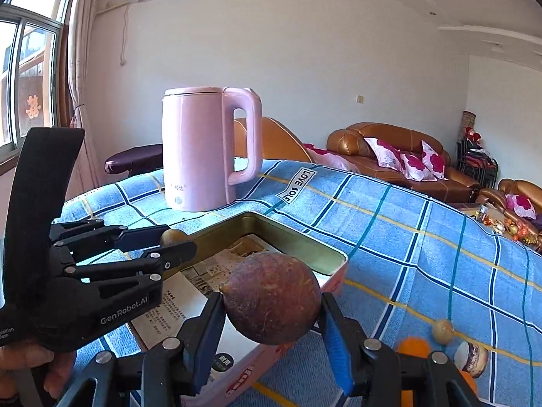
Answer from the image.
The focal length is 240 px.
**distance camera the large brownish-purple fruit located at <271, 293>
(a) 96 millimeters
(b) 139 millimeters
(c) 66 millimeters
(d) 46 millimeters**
a

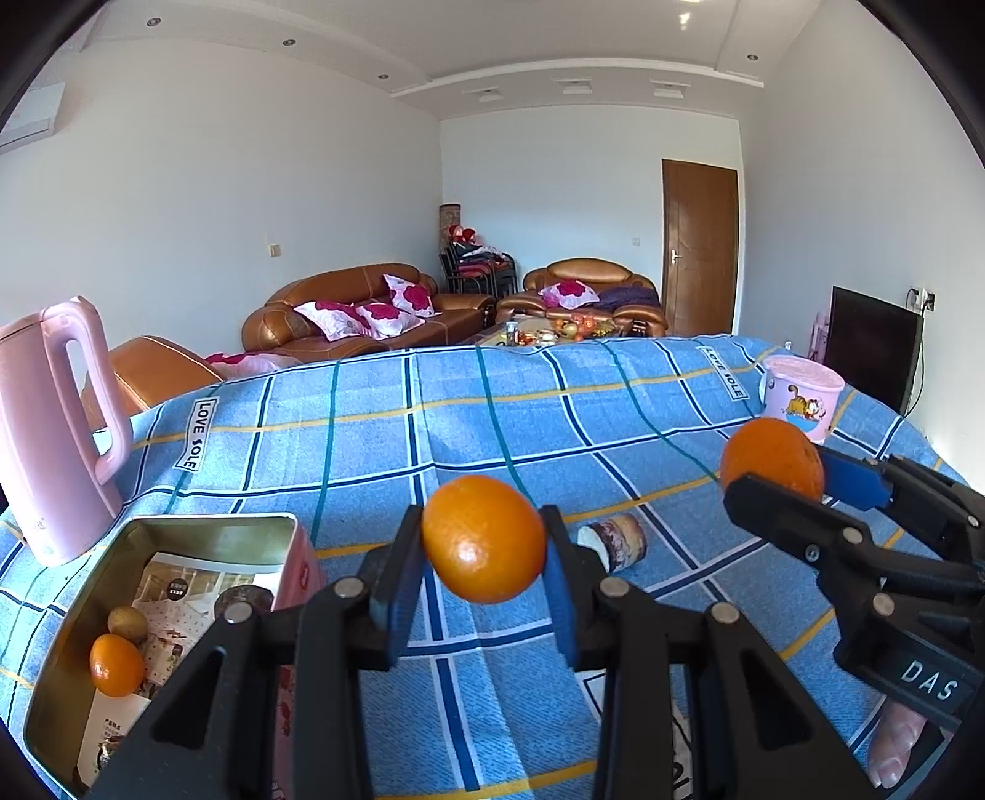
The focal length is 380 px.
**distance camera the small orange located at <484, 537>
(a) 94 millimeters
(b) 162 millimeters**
a

